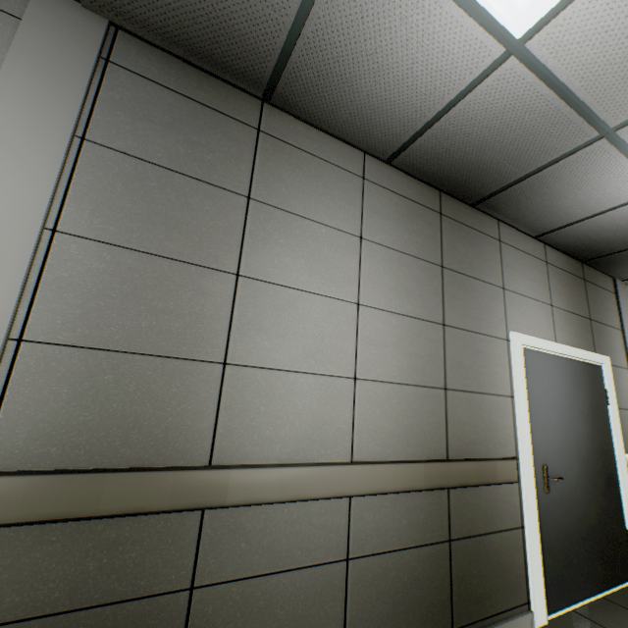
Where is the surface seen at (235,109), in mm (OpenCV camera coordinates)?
(-484, -1253, 1923)

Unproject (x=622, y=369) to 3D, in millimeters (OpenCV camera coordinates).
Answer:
(3734, 671, 3799)

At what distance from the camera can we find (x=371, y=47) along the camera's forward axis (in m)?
1.65

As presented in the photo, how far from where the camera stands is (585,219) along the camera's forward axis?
9.72ft

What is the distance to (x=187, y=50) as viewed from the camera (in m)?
1.74

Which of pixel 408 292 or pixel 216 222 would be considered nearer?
pixel 216 222

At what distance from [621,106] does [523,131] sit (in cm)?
49

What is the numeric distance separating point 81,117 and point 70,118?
0.22ft

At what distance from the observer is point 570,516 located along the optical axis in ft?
8.96

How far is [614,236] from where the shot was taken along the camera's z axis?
3.19 m

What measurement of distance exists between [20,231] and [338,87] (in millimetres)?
1793

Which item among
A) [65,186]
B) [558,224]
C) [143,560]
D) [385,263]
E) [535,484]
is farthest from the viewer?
[558,224]

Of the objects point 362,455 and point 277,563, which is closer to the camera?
point 277,563

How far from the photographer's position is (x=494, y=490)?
2367 mm

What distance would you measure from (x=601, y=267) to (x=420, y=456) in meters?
3.66

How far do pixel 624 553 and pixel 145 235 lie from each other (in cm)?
491

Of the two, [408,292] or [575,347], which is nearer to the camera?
[408,292]

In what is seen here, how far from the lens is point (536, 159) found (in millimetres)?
2297

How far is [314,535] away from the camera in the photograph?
1665mm

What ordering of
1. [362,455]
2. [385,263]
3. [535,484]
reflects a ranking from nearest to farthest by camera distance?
1. [362,455]
2. [385,263]
3. [535,484]

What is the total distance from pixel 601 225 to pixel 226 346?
144 inches

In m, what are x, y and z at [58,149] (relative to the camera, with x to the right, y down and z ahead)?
(-1.15, -0.74, 1.41)

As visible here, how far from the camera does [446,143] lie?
222cm
